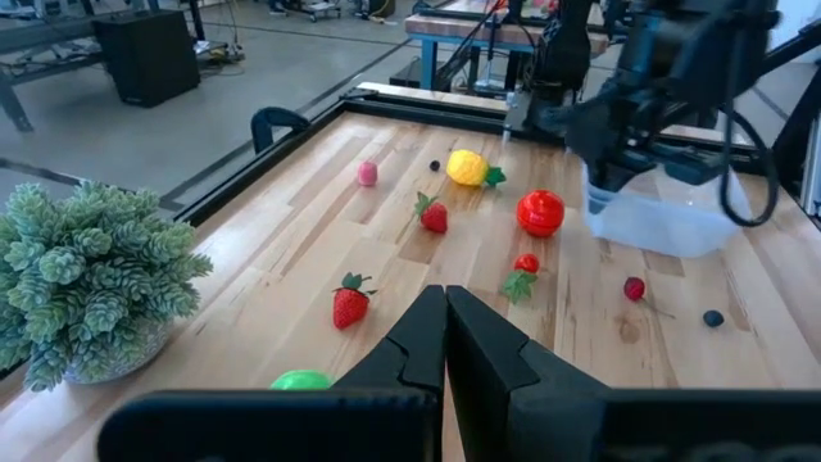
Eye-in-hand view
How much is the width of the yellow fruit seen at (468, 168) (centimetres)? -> The yellow fruit seen at (468, 168) measures 4 centimeters across.
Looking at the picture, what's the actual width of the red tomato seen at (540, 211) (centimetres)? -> A grasp on the red tomato seen at (540, 211) requires a jaw opening of about 5 centimeters.
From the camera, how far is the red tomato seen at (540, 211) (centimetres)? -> Relative to the camera, the red tomato seen at (540, 211) sits at a depth of 47 centimeters.
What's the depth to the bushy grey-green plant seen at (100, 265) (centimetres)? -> The bushy grey-green plant seen at (100, 265) sits 26 centimeters from the camera.
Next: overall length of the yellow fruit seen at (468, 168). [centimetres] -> The longest side of the yellow fruit seen at (468, 168) is approximately 7 centimeters.
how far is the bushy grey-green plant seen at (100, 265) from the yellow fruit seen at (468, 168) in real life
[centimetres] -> The distance of the yellow fruit seen at (468, 168) from the bushy grey-green plant seen at (100, 265) is about 42 centimeters.
